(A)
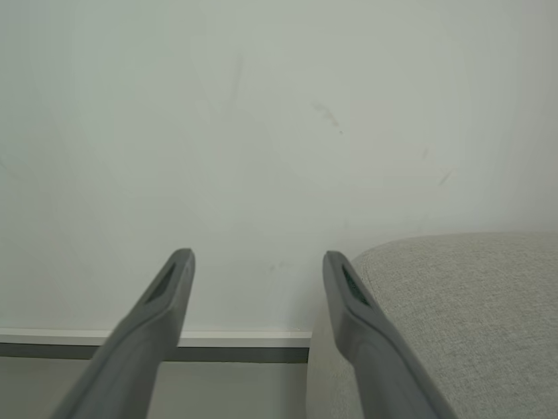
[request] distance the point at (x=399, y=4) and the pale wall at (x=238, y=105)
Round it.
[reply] ~20 centimeters
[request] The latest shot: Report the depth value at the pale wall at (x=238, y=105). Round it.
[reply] ~39 centimeters
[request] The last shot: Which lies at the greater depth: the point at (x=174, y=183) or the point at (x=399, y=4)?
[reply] The point at (x=174, y=183)
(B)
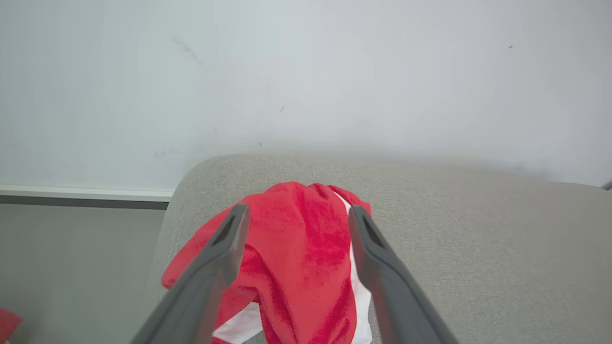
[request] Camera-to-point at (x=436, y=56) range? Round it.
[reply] ~39 centimeters
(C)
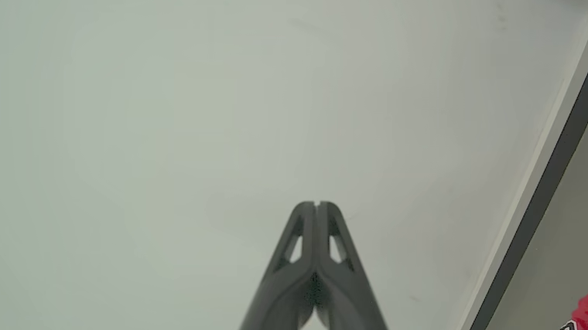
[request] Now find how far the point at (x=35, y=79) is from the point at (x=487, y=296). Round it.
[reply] ~90 centimeters
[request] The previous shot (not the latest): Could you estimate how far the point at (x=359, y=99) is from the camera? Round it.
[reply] ~44 centimeters
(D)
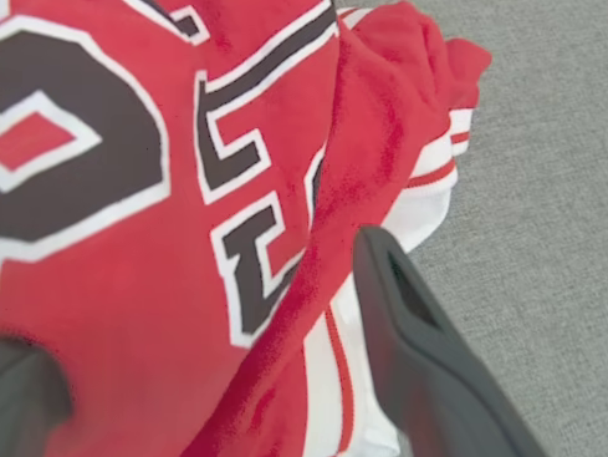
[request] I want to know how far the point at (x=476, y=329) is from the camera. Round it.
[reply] ~21 centimeters
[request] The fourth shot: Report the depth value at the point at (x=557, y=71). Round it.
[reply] ~26 centimeters
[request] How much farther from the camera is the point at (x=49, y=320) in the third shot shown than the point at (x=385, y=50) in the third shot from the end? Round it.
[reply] 43 centimeters
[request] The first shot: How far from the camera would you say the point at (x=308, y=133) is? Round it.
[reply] ~41 centimeters
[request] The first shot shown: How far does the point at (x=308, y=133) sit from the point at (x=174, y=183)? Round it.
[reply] ~18 centimeters
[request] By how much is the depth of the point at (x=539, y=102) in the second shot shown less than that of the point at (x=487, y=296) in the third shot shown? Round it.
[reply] 32 centimeters
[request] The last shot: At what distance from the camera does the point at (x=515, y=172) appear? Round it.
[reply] ~24 centimeters
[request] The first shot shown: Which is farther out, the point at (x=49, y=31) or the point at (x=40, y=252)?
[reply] The point at (x=40, y=252)
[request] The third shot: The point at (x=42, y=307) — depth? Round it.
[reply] ~79 centimeters
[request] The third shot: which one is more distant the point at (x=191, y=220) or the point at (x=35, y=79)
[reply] The point at (x=191, y=220)
